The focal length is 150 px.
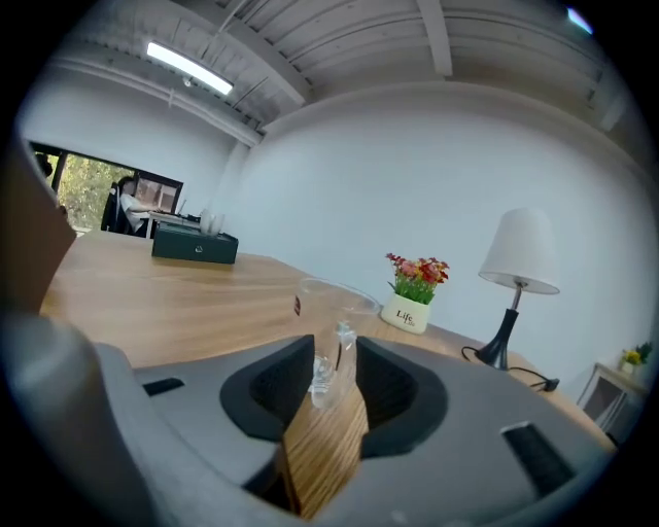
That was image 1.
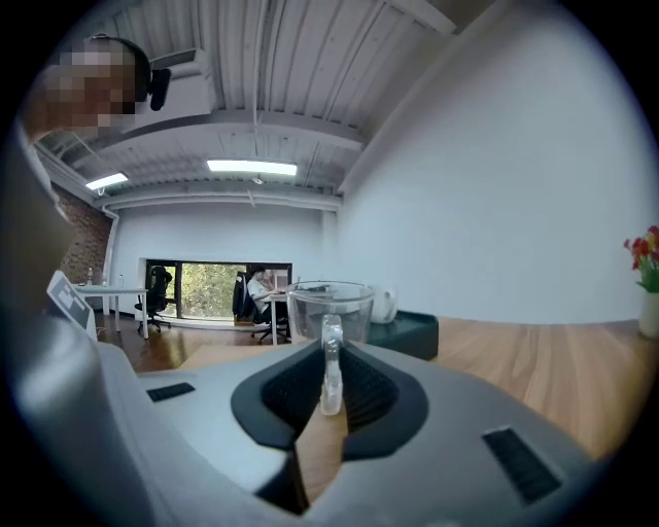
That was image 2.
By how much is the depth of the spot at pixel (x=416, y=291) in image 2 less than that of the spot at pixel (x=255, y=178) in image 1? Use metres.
0.9 meters
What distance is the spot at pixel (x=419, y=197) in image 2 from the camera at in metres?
1.3 meters
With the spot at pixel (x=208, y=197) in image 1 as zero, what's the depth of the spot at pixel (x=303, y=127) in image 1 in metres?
-0.9 meters
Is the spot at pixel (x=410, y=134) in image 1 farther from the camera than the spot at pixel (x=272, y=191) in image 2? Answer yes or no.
no
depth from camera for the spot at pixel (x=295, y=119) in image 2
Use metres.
1.5 meters
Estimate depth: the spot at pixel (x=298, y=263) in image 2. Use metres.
3.4 meters
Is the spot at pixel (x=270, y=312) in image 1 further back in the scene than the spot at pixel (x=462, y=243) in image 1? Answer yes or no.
no
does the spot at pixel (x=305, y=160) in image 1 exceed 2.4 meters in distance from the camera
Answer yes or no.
no
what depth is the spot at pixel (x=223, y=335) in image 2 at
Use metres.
2.3 meters
